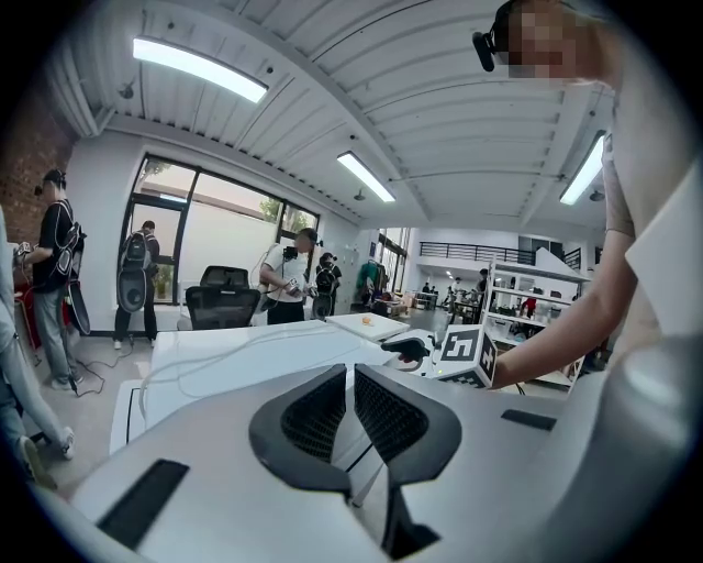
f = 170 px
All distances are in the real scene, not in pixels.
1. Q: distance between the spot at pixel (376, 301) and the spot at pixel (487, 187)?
3.67 meters.
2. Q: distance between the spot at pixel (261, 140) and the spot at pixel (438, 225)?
3.57 meters.
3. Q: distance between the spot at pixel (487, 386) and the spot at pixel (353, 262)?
3.98 meters.
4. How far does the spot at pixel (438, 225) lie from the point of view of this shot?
3.24 meters.
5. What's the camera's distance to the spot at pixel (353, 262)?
4.08 meters.
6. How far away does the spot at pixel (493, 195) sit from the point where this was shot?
2.04 meters.
